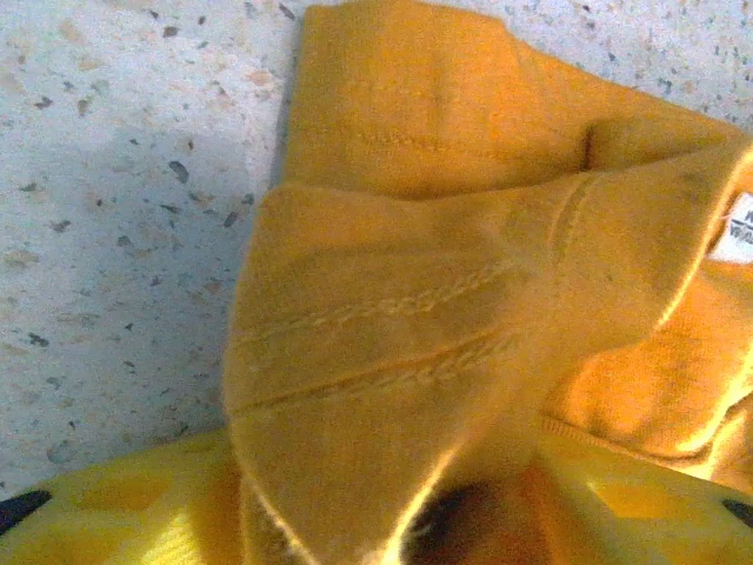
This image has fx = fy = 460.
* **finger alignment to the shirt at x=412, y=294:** Right by 0.00 m, up by 0.04 m.
